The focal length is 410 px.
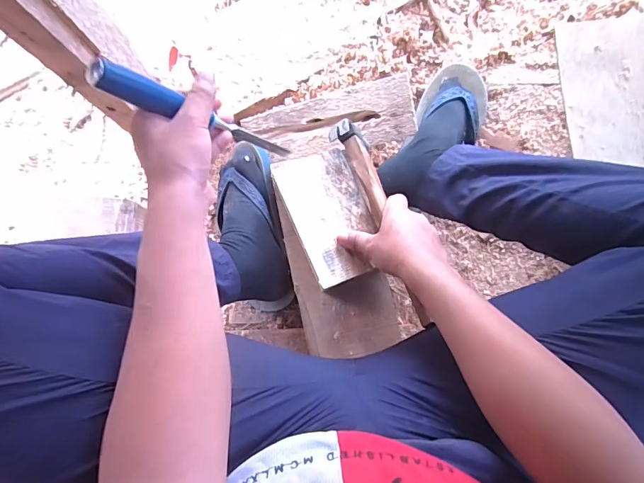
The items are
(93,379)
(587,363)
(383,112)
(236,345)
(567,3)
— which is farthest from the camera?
(567,3)

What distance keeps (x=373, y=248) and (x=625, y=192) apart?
245 mm

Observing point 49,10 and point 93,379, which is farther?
point 49,10

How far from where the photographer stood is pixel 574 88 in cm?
55.2

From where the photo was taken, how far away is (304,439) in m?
0.302

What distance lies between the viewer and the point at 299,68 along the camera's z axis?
1.977 ft

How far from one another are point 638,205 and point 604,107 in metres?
0.257

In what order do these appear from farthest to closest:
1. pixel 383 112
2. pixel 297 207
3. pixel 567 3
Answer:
pixel 567 3, pixel 383 112, pixel 297 207

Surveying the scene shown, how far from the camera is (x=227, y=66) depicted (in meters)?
0.609

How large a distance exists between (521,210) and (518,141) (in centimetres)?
24.9

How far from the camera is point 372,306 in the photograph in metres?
0.516

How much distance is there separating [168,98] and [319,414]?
0.291m

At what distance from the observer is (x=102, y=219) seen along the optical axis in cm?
57.2

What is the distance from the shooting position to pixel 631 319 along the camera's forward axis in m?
0.321

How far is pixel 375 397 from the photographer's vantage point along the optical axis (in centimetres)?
35.6

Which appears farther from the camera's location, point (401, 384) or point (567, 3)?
point (567, 3)

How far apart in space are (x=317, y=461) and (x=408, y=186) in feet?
1.180

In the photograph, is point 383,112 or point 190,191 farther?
point 383,112

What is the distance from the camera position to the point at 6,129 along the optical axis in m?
0.829

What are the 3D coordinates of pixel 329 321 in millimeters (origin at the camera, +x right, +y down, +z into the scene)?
(10, 101, 517)

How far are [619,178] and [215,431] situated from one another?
1.453 ft

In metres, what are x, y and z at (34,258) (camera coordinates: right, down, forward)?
(-0.237, 0.014, 0.335)

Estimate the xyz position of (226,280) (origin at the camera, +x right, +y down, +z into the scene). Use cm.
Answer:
(-11.4, 4.7, 48.6)
